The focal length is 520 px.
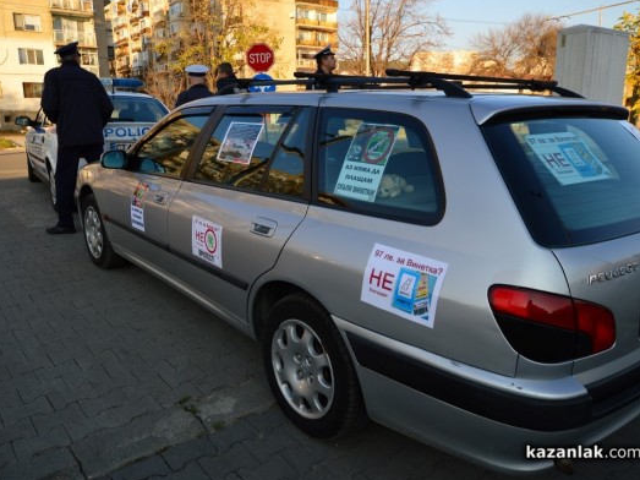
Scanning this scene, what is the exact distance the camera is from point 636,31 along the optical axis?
65.6 ft

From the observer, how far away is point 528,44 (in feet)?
150

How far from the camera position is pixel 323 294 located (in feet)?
7.70

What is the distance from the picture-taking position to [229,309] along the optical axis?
3150 millimetres

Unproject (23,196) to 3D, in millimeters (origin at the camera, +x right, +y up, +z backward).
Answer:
(-5113, 749, -8825)

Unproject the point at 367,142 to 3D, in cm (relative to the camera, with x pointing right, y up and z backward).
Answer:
(22, 45, -242)

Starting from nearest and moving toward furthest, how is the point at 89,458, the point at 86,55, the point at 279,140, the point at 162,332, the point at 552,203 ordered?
the point at 552,203 → the point at 89,458 → the point at 279,140 → the point at 162,332 → the point at 86,55

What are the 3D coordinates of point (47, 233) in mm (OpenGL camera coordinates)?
(-3372, 83, -6325)

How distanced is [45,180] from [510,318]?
26.2 feet

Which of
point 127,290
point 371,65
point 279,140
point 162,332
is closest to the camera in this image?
point 279,140

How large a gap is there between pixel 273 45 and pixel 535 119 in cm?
2503

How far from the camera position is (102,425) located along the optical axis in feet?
8.70

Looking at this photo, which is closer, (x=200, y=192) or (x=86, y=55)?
(x=200, y=192)

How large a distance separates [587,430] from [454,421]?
46 centimetres

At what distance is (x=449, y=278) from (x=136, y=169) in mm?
3046

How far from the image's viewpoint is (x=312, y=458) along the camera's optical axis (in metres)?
2.46

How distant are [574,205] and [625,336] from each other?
51cm

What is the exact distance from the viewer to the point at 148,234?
3.90 metres

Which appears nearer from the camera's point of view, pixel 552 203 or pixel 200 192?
pixel 552 203

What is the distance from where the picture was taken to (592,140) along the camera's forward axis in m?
2.36

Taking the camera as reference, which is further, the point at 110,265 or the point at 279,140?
the point at 110,265

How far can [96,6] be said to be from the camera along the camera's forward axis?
170 feet

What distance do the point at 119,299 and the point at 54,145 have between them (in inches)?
145
